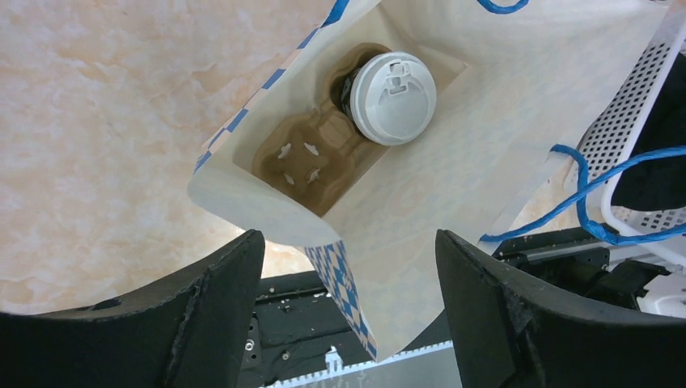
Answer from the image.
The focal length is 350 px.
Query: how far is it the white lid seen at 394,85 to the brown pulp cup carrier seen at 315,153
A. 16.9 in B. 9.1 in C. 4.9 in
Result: C.
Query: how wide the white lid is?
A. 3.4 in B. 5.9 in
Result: A.
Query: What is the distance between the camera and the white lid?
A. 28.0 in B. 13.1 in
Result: B.
